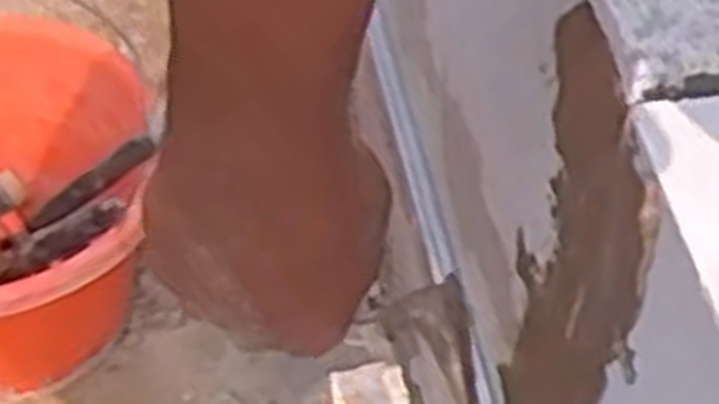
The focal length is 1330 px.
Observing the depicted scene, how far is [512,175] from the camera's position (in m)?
0.605

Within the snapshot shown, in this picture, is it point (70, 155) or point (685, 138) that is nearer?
point (685, 138)

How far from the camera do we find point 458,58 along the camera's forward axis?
658 mm

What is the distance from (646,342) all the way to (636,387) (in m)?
0.021

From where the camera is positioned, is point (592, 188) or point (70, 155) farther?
point (70, 155)

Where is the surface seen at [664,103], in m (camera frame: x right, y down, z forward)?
(0.104, -0.034, 0.459)

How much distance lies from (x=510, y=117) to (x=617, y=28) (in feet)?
0.424

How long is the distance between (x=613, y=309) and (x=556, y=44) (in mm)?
118

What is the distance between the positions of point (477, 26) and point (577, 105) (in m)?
0.126

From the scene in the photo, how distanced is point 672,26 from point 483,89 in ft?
0.537

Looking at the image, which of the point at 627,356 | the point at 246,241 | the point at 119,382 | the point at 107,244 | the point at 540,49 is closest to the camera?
the point at 246,241

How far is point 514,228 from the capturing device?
2.002 ft

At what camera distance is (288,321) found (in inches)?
17.99

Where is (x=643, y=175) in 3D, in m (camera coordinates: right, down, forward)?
(0.095, -0.009, 0.445)

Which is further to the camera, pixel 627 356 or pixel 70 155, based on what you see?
pixel 70 155

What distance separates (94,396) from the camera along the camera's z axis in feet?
2.694

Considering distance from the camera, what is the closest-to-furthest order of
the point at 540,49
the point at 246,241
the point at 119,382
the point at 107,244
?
the point at 246,241
the point at 540,49
the point at 107,244
the point at 119,382

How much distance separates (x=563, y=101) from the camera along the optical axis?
53.2 cm

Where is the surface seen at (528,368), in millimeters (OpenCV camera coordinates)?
(78, 77, 610)

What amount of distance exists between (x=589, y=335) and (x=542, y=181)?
8.1 cm

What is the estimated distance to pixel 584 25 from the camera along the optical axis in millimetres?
510

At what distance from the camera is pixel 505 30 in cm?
59.7

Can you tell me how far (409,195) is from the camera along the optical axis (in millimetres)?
767
